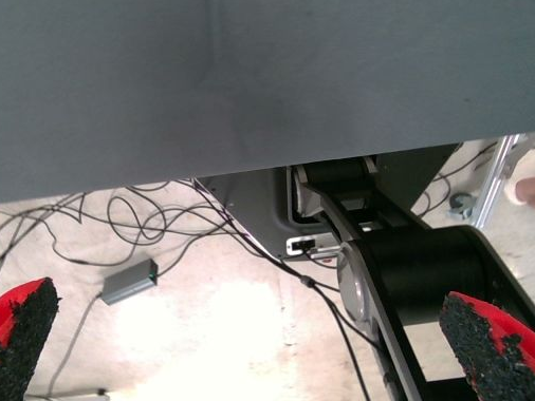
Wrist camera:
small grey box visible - 1
